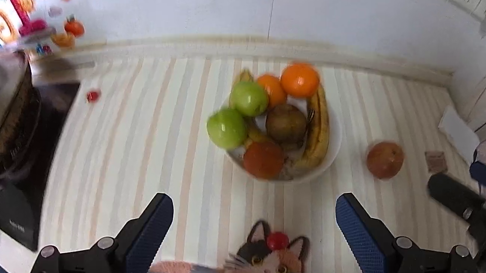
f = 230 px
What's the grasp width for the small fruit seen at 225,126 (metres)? 0.054 m
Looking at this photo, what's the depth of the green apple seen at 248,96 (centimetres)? 32.2 cm
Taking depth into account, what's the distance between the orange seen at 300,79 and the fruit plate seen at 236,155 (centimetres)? 15.2 cm
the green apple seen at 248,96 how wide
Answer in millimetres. 59 mm
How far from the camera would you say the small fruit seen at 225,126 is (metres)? 0.309 m
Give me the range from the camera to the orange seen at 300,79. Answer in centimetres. 33.8 cm
